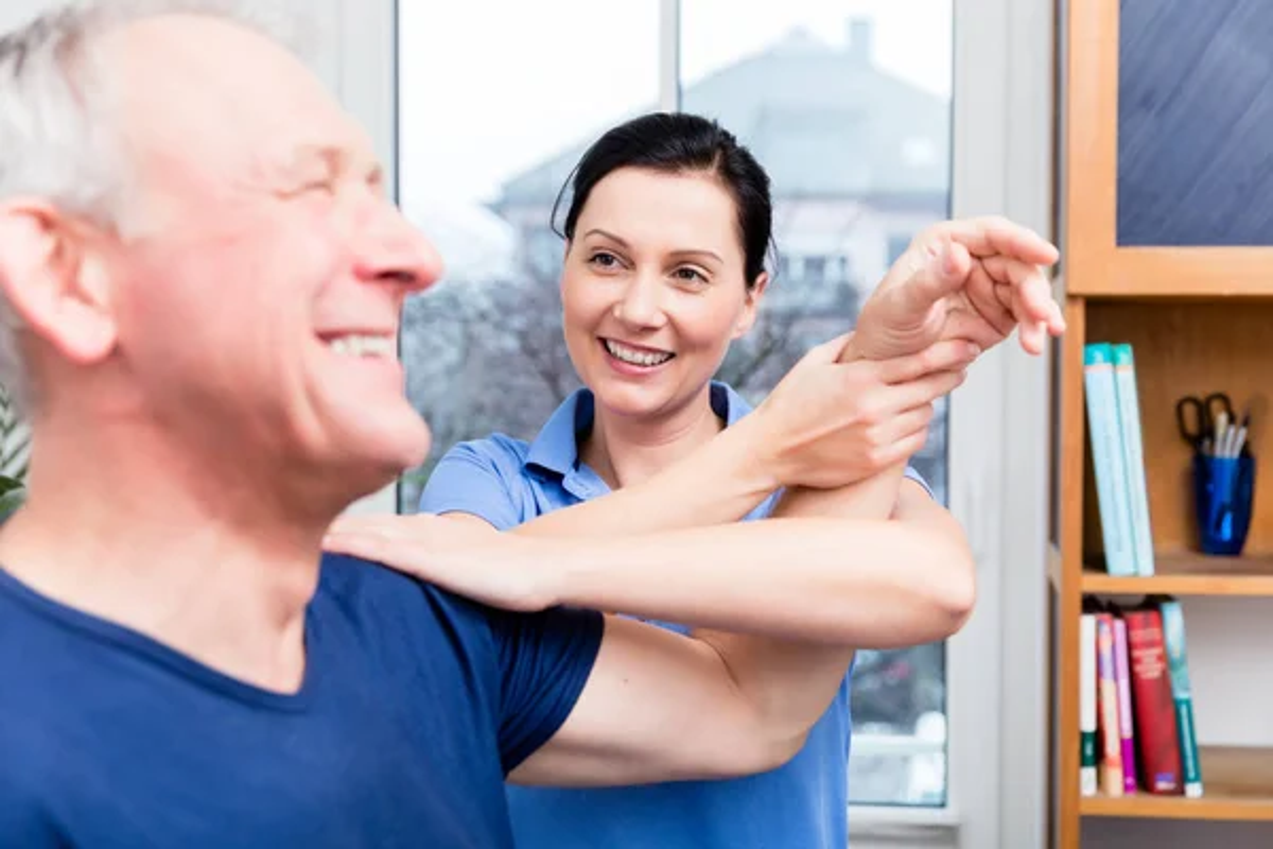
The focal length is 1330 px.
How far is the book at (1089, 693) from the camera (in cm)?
230.5
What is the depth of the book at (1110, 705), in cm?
231.2
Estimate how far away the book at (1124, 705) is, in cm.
231.8
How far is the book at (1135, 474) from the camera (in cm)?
229.7
